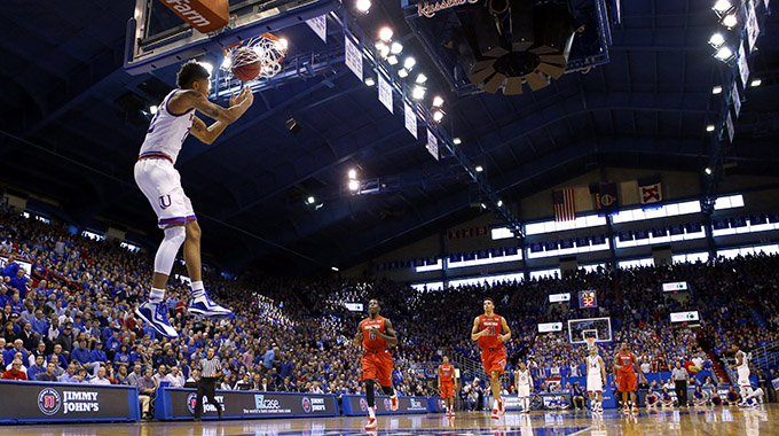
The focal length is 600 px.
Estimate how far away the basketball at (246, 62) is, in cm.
564.5
